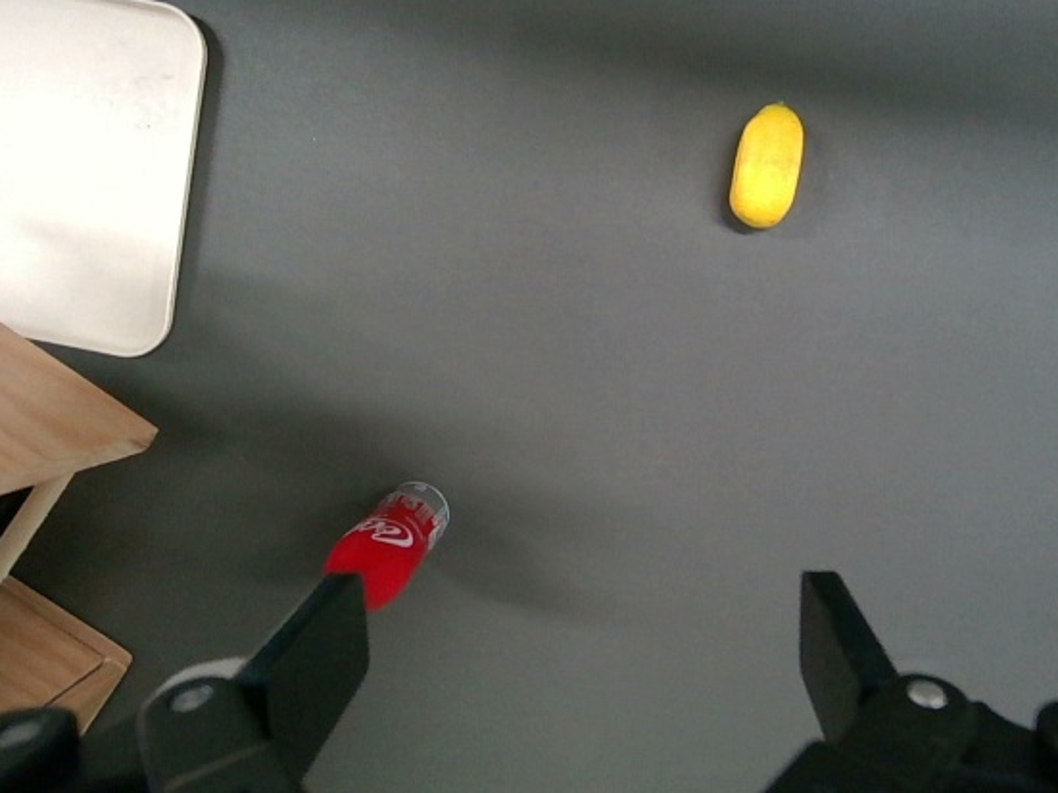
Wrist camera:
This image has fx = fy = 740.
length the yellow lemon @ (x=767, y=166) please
Best guess, 0.091 m.
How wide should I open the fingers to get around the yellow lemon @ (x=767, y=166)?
Approximately 0.048 m.
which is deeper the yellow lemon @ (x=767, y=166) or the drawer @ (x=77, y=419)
Probably the yellow lemon.
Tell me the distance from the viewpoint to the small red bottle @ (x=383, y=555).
About 0.470 m from the camera.
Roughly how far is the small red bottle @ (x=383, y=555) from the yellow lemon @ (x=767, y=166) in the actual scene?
Looks like 0.364 m.
